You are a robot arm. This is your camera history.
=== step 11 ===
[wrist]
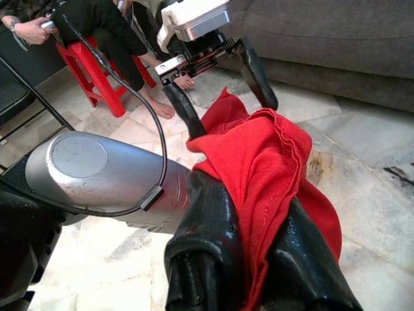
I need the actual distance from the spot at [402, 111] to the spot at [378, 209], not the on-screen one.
It's about 41.2 centimetres.
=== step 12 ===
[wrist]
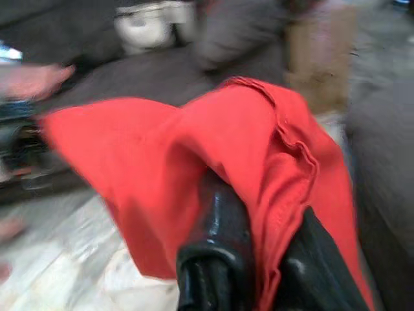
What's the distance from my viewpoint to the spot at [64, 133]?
Maybe 21.1 centimetres.
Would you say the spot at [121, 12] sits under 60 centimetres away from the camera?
No
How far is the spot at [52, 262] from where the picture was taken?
Looks like 102.3 centimetres.
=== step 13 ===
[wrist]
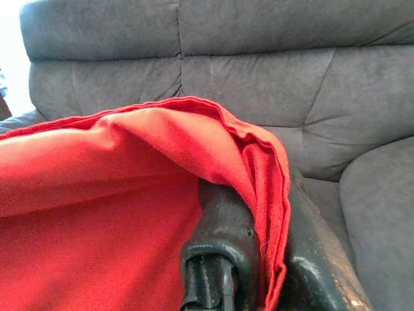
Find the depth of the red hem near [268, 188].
Looks like 6.2 centimetres.
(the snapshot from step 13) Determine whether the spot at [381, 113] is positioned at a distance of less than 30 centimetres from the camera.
No
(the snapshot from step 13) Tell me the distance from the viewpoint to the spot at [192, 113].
It's about 7.9 centimetres away.
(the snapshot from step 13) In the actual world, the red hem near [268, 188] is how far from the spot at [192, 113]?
Roughly 3.3 centimetres in a straight line.
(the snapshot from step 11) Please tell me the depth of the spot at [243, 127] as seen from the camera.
It's about 8.4 centimetres away.
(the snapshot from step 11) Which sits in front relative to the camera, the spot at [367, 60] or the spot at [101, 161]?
The spot at [101, 161], it seems.
